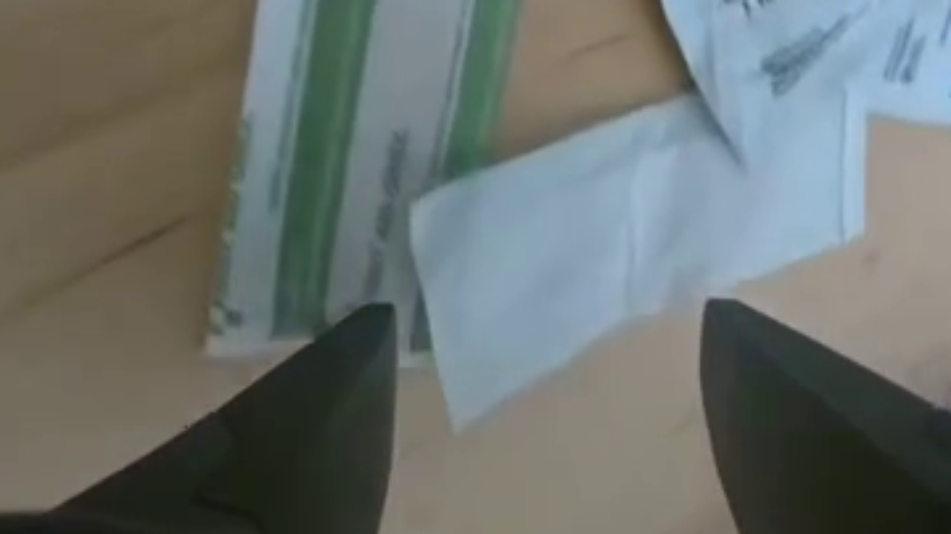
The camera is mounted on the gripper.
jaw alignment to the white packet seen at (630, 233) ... right by 1 centimetre, up by 1 centimetre
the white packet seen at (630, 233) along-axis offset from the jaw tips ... 2 centimetres
